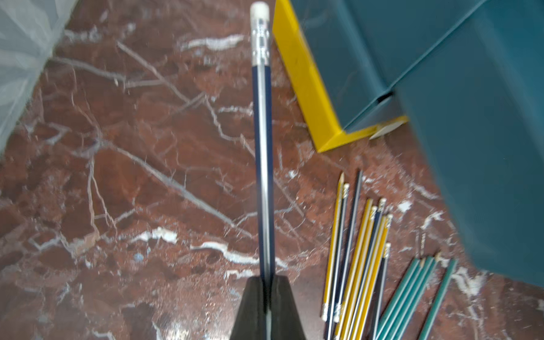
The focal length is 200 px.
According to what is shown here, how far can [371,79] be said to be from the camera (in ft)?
0.550

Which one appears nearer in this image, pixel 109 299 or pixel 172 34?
pixel 109 299

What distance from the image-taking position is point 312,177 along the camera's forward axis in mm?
298

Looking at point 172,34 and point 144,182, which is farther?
point 172,34

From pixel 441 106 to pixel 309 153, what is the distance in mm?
184

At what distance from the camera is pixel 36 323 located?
0.220 metres

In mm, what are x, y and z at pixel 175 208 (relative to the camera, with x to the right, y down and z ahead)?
(-125, 47, 265)

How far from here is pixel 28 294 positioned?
22.5cm

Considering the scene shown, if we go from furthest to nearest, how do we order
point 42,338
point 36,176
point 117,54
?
1. point 117,54
2. point 36,176
3. point 42,338

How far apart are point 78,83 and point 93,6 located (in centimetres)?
12.5

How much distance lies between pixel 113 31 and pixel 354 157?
0.407 m

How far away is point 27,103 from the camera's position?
0.269 metres

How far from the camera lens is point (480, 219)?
0.127m

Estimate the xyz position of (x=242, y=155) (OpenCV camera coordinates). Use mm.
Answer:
(-42, -19, 291)

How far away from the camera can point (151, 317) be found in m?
0.235

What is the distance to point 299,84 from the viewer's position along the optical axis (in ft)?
0.963

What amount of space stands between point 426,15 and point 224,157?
239 millimetres

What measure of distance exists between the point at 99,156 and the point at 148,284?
167 mm

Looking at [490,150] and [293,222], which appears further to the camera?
[293,222]

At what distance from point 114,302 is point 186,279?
82mm

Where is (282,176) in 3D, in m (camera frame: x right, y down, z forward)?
(0.015, 0.009, 0.292)

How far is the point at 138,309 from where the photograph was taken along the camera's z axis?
0.772 feet

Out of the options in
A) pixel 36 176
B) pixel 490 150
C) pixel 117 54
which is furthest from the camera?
pixel 117 54
